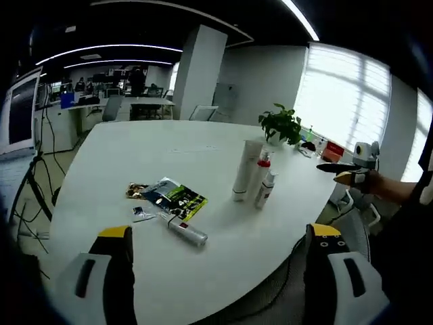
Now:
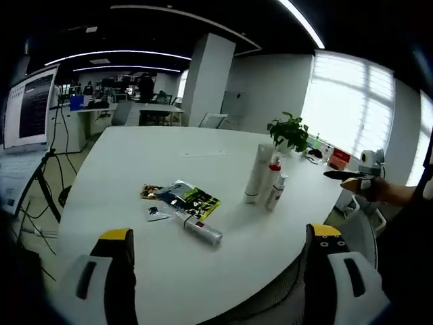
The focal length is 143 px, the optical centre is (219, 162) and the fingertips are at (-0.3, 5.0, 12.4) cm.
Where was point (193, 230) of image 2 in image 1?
[177, 231]
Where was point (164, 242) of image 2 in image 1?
[148, 243]
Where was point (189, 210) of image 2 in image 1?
[173, 210]
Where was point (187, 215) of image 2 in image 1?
[171, 216]
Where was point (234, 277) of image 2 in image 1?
[220, 279]
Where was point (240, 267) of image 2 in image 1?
[227, 268]
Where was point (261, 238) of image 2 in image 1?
[249, 238]
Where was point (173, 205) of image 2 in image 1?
[158, 204]
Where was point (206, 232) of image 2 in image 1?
[190, 234]
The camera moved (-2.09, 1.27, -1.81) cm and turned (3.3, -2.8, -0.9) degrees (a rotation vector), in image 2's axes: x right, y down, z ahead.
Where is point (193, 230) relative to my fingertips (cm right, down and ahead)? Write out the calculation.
In image 1: (177, 231)
Lens distortion: too large to triangulate
Depth by eye ≈ 27.9 cm
Right of the camera ≈ -5.7 cm
Down from the camera ≈ 14.6 cm
From the fingertips = (right, down, depth) - fingertips = (-5.7, 14.6, 27.9) - (-0.3, 5.0, 12.4) = (-5.4, 9.6, 15.5) cm
Would closing now pinch that exact spot? no
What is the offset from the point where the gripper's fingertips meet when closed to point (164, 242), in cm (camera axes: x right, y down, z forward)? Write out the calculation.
In image 1: (148, 243)
Lens distortion: too large to triangulate
Depth by eye ≈ 24.8 cm
Right of the camera ≈ -11.6 cm
Down from the camera ≈ 16.6 cm
From the fingertips = (right, down, depth) - fingertips = (-11.6, 16.6, 24.8) - (-0.3, 5.0, 12.4) = (-11.3, 11.6, 12.4) cm
Would closing now pinch that exact spot? no
